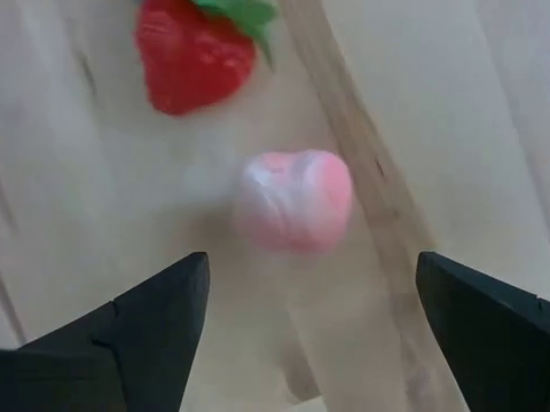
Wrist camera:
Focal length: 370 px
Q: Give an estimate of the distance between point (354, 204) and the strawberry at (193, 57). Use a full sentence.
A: The straight-line distance between point (354, 204) and the strawberry at (193, 57) is 65 millimetres.
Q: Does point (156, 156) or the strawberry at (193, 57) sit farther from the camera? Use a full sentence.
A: Seen from the camera, of point (156, 156) and the strawberry at (193, 57) the further one is point (156, 156).
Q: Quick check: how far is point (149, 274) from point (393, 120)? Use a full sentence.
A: As the crow flies, point (149, 274) to point (393, 120) is 94 millimetres.
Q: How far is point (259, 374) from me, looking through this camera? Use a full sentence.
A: Point (259, 374) has a depth from the camera of 127 millimetres.
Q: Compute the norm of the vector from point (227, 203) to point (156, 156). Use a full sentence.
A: The distance of point (227, 203) from point (156, 156) is about 27 millimetres.
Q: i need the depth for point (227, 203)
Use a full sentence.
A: The depth at point (227, 203) is 122 millimetres.
